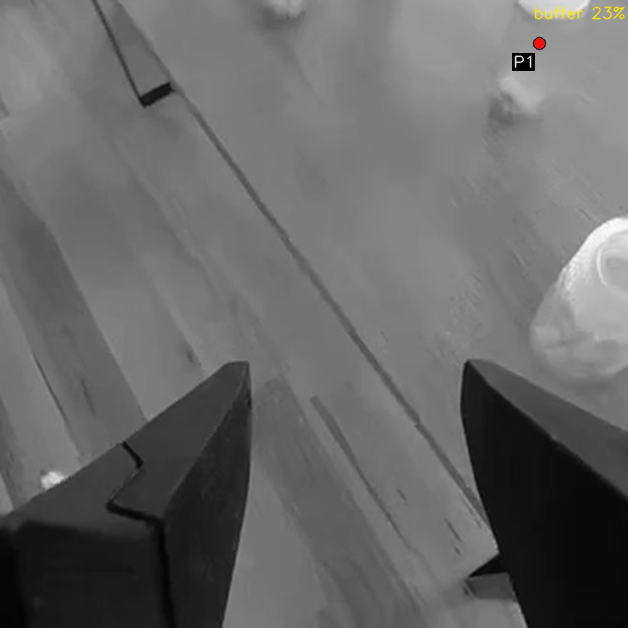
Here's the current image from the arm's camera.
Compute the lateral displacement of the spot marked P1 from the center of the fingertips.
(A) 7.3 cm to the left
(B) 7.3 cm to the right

(B) 7.3 cm to the right

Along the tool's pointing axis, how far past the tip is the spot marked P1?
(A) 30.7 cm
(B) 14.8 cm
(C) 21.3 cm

(B) 14.8 cm

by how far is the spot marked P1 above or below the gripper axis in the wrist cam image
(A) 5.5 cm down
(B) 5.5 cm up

(B) 5.5 cm up

